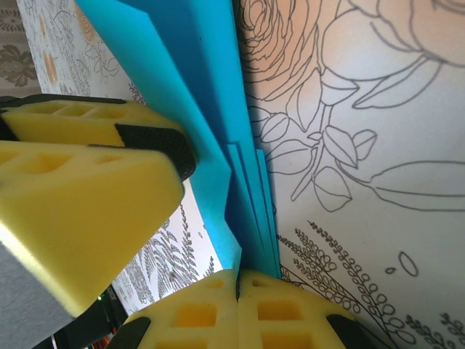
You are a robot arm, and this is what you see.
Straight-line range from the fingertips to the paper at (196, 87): 6 cm.
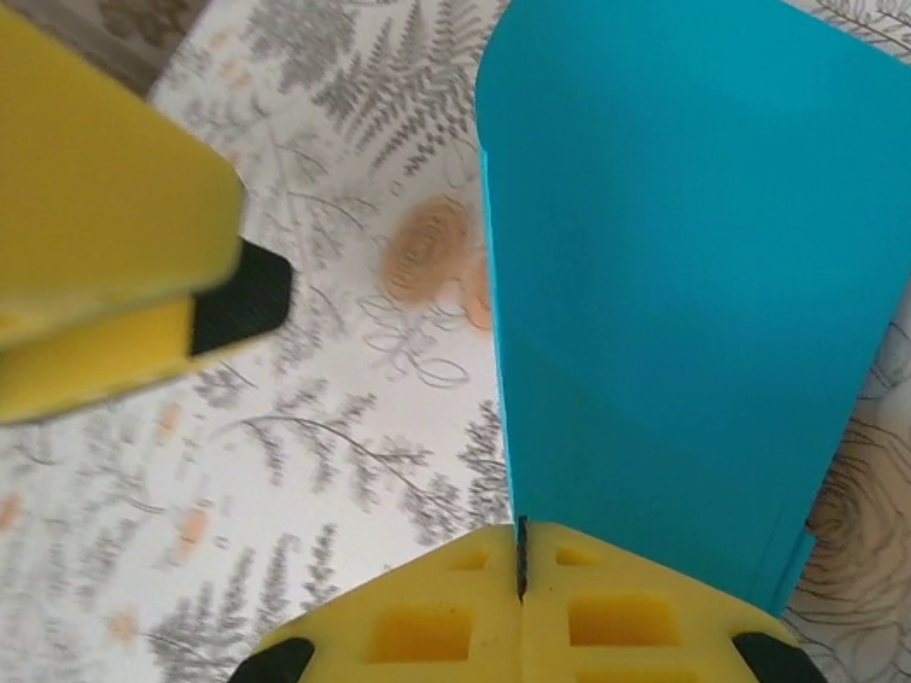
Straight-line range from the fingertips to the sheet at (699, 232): 7 cm.
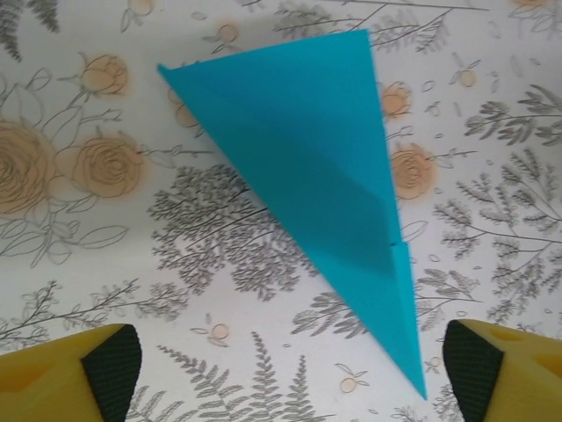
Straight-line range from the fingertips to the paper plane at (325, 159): 10 cm.
